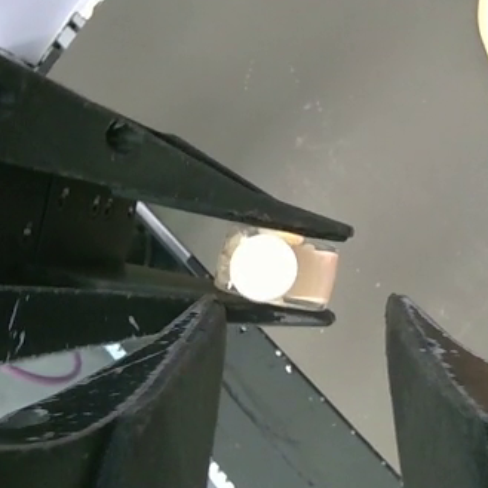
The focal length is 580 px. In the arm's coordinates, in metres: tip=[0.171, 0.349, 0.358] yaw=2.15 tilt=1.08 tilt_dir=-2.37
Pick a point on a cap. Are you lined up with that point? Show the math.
Cap: pixel (261, 266)
Going straight down, the gripper lands at: (305, 304)
Gap right in the picture ≈ -0.005 m
Gap up in the picture ≈ 0.008 m
Picture right, in the arm's axes = (cos(yaw), sin(yaw)) = (cos(2.15), sin(2.15)) = (-0.547, 0.837)
Picture up, in the arm's axes = (-sin(yaw), cos(yaw)) = (-0.837, -0.547)
Move = gap right × picture right + gap up × picture up = -0.005 × (-0.547, 0.837) + 0.008 × (-0.837, -0.547) = (-0.004, -0.009) m
Goal = tip + move = (0.171, 0.349) + (-0.004, -0.009) = (0.167, 0.340) m
Length of the move = √((-0.004)² + (-0.009)²) = 0.010 m
Lined up (within 0.02 m)? 0.010 < 0.02, so yes
